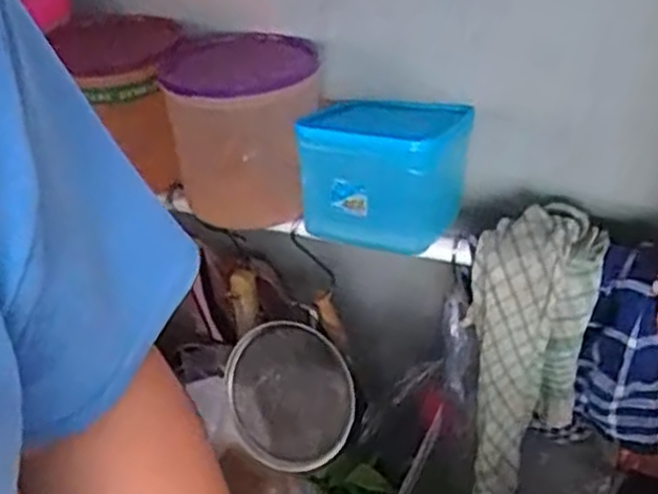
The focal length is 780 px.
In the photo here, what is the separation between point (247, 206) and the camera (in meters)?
0.723

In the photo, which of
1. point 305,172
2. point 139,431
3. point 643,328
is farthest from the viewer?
point 305,172

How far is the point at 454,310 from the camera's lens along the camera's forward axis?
69.6cm

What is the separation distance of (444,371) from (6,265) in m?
0.538

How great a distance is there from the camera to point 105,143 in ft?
1.165

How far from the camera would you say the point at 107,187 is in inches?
13.91

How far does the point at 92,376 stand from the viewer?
364 mm

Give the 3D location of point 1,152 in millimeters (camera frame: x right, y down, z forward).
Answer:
(-109, -31, 258)

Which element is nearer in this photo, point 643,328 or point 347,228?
point 643,328

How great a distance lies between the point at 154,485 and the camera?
38.7 cm

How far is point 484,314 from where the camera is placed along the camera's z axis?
659 millimetres

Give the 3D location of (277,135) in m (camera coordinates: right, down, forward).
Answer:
(-0.043, -0.094, 0.659)

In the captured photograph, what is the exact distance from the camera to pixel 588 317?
0.626m

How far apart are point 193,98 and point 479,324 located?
30.7 centimetres

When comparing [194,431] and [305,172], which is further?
[305,172]

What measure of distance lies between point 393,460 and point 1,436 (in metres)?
0.585

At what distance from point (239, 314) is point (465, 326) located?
0.265 m

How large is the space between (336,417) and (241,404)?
0.431 ft

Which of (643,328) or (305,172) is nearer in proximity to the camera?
(643,328)

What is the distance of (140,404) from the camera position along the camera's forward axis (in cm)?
40.1

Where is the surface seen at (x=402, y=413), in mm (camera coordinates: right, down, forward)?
(75, 169, 800)

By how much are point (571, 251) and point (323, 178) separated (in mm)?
212

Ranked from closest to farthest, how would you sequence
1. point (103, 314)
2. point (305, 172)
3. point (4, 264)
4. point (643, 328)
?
point (4, 264)
point (103, 314)
point (643, 328)
point (305, 172)
